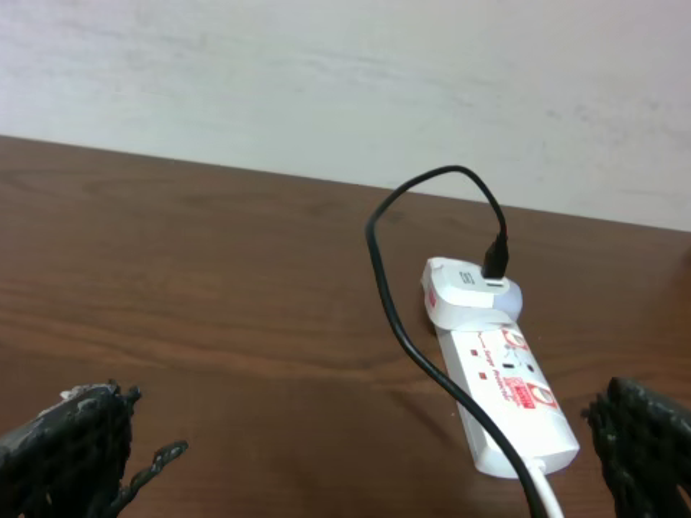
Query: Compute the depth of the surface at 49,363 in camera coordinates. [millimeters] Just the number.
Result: 298
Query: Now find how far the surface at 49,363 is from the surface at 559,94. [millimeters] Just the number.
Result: 592
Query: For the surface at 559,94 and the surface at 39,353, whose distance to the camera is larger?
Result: surface at 559,94
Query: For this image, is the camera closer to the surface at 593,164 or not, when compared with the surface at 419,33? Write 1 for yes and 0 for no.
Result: 0
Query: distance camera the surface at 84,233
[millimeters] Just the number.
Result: 428
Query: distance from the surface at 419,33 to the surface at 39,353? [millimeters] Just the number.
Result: 483
